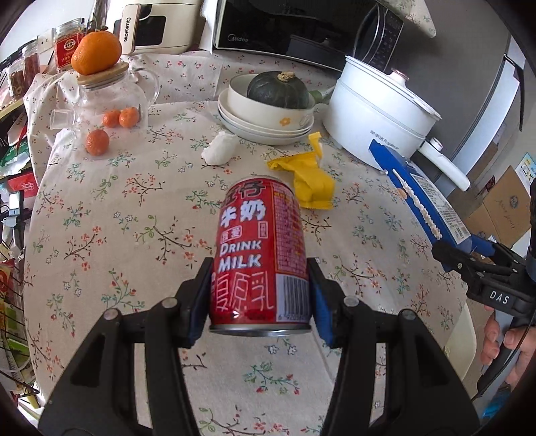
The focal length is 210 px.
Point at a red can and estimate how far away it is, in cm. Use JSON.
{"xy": [259, 285], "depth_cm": 7.9}
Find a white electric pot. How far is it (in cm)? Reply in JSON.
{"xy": [371, 105], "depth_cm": 27.7}
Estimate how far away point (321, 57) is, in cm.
37.2
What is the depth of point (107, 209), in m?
0.195
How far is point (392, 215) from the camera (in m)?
0.297
